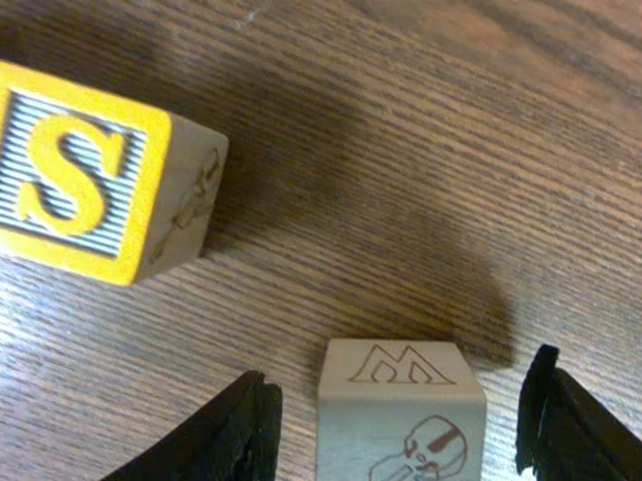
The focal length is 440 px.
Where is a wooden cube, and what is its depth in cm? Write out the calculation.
Location: (400, 428)
Edge pixels: (318, 410), (486, 410)
Size in the image = 486 - 318 = 168 px
Physical size ~ 3.0 cm
Distance from the camera = focal length * physical size / size in the image = 440 * 3.0 / 168 = 7.9 cm
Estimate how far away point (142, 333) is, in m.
0.105
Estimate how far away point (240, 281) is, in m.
0.105
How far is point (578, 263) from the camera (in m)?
0.108
